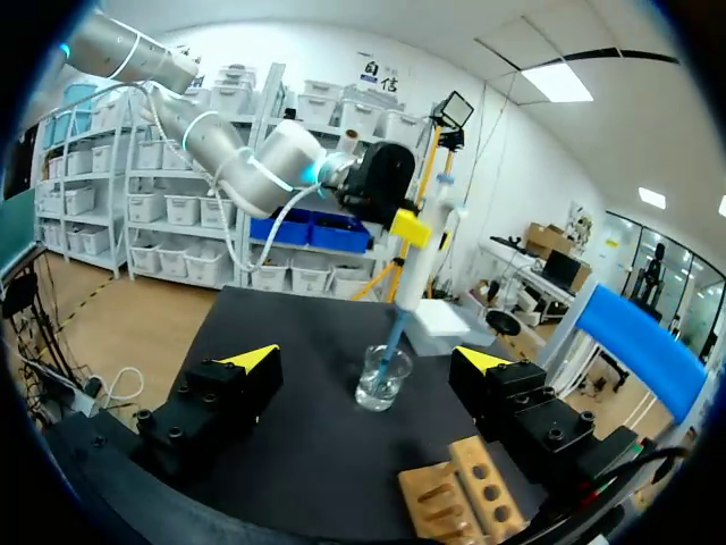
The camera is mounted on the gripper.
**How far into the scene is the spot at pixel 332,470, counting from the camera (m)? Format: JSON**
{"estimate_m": 0.20}

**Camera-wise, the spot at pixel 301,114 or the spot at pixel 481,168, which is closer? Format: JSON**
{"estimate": "spot at pixel 301,114"}

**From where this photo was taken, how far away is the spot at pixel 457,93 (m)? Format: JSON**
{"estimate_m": 1.19}

